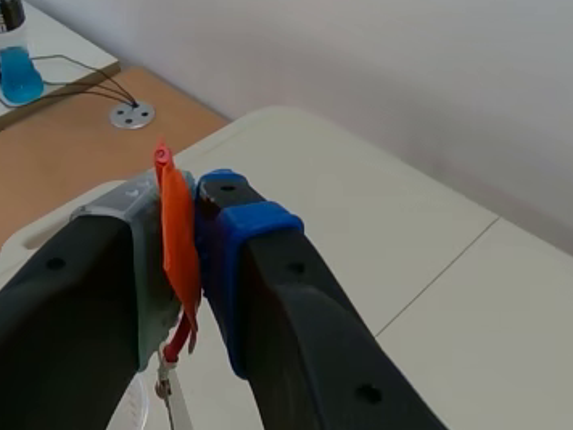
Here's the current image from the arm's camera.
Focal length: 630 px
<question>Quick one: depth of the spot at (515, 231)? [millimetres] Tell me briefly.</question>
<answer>The estimated depth of the spot at (515, 231) from the camera is 564 millimetres.</answer>
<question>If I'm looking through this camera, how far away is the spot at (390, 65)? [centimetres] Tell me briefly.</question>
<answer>The distance from the camera to the spot at (390, 65) is 74.6 centimetres.</answer>
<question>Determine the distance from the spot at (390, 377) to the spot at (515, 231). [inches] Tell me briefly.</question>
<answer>The spot at (390, 377) and the spot at (515, 231) sit about 20.8 inches from each other.</answer>
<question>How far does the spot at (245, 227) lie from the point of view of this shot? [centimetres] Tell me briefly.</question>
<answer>The spot at (245, 227) has a depth from the camera of 10.0 centimetres.</answer>
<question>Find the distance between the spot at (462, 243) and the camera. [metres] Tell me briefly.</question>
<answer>Looking through the camera, the spot at (462, 243) is about 0.552 metres away.</answer>
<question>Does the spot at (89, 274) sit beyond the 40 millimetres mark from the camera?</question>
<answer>Yes.</answer>
